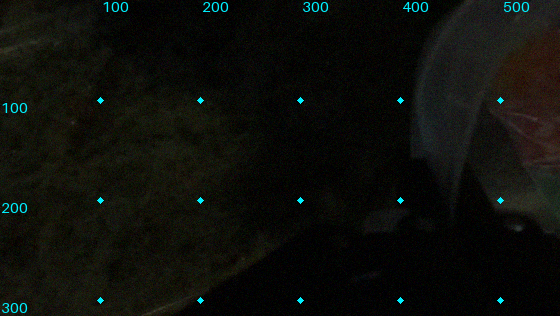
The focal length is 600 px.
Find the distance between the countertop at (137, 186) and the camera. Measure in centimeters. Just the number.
24
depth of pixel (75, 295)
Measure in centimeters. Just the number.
26
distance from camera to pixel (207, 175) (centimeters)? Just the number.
25
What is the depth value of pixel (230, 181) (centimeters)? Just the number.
25
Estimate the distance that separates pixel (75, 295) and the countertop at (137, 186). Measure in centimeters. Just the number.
6
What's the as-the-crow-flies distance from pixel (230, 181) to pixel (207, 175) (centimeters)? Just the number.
1
